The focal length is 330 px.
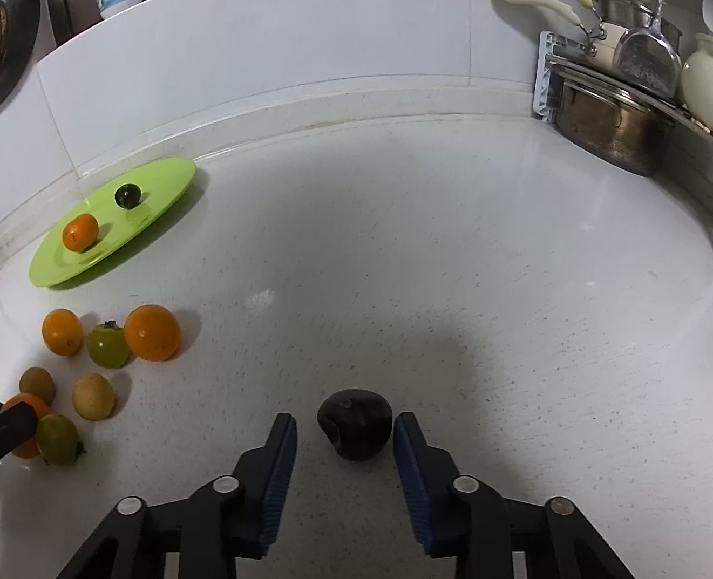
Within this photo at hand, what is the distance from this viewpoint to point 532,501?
99 millimetres

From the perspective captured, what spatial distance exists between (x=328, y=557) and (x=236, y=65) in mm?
464

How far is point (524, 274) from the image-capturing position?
0.622ft

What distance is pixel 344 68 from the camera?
36.9cm

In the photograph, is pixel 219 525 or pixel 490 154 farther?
pixel 490 154

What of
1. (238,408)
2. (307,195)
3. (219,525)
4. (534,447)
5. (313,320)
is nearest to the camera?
(219,525)

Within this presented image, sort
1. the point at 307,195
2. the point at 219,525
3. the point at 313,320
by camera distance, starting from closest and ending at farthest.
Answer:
the point at 219,525 → the point at 313,320 → the point at 307,195

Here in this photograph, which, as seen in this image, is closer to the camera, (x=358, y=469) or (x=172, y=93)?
(x=358, y=469)

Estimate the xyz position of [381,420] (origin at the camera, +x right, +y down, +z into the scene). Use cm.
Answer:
(0.9, 4.6, 11.1)

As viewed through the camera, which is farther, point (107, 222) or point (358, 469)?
point (107, 222)

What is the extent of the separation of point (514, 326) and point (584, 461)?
79 mm

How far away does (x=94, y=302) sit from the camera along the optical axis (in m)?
0.20

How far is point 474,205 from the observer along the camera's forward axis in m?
0.25

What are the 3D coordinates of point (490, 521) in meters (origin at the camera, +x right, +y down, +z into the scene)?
(0.031, 0.050, 0.056)

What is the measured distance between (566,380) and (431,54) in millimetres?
449

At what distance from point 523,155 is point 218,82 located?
14.67 inches

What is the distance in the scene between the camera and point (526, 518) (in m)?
0.06

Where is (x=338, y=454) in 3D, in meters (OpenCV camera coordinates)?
(-0.007, 0.066, 0.121)

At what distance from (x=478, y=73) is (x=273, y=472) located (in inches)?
21.78

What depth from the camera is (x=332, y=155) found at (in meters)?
0.33

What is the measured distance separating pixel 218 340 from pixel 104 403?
0.07 metres

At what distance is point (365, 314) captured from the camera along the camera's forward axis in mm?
173

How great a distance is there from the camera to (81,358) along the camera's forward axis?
0.16 metres
